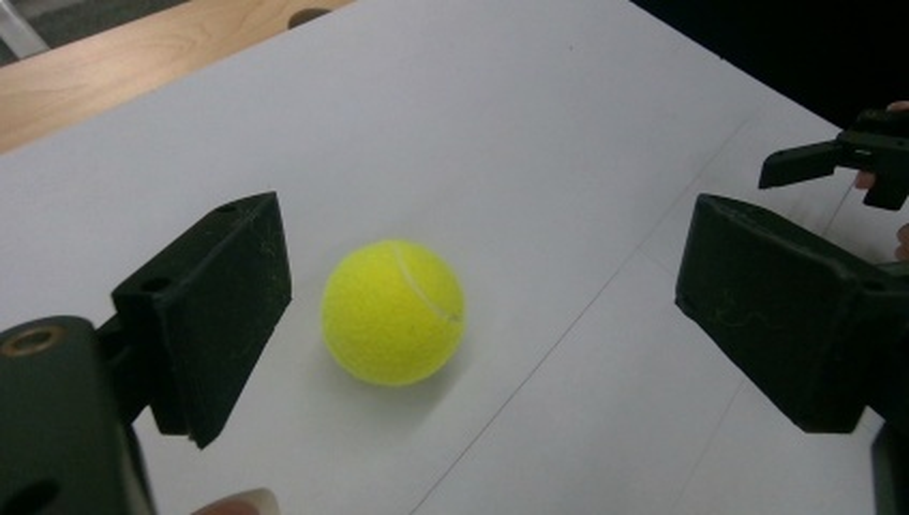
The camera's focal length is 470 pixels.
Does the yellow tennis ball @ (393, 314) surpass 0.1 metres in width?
no
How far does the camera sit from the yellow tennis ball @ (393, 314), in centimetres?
The depth is 18.7 centimetres.
